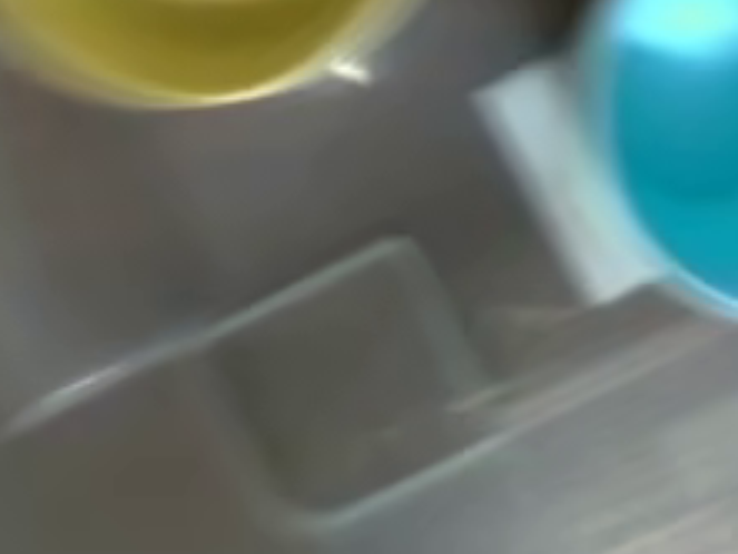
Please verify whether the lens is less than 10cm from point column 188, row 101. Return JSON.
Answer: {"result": false}
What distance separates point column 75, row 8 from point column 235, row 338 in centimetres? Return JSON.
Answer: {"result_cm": 10.8}
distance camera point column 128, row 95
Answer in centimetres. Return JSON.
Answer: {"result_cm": 25.6}
